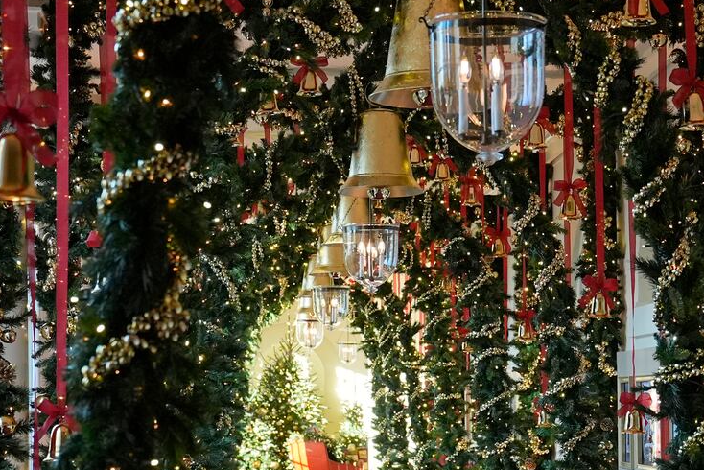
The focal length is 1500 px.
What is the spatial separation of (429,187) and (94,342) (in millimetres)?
8011

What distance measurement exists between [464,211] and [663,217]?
15.7 ft

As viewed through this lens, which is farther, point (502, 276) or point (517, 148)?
point (502, 276)

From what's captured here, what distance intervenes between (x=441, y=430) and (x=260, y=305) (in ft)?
8.29

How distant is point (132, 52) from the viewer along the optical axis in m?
3.12

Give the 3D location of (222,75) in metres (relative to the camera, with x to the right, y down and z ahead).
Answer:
(-0.27, -0.34, 3.22)

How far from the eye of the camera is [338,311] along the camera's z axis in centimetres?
1484

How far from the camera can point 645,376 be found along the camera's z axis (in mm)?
10186

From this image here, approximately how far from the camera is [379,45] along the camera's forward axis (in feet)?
25.1

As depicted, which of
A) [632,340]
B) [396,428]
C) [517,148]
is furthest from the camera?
[396,428]

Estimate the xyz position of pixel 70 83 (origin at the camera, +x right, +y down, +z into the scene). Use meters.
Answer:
(-1.20, -0.65, 6.59)

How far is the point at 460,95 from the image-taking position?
11.7 feet

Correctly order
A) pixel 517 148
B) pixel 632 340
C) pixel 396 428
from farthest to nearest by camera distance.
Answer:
pixel 396 428 > pixel 632 340 > pixel 517 148

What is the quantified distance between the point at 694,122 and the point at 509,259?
30.0 feet

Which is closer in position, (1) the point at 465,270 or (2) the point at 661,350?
(2) the point at 661,350

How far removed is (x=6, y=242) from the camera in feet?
18.9

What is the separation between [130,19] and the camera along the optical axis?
10.2 feet

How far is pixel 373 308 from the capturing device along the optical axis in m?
16.2

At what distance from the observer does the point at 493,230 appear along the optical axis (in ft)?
37.1

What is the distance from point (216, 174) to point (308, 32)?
4.11 ft

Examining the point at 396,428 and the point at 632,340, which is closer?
the point at 632,340

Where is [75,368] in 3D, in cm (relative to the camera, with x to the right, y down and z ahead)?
(-55, 27, 310)

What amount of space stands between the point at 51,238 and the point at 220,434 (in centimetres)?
522
